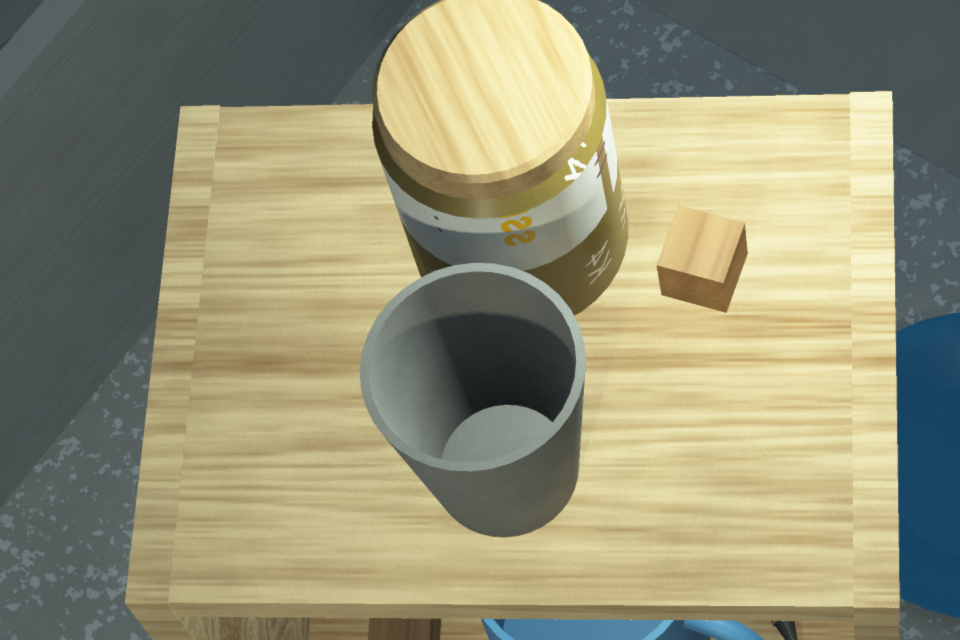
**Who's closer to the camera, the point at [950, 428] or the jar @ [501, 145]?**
The jar @ [501, 145].

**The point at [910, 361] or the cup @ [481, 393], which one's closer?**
The cup @ [481, 393].

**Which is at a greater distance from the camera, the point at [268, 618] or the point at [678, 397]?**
The point at [268, 618].

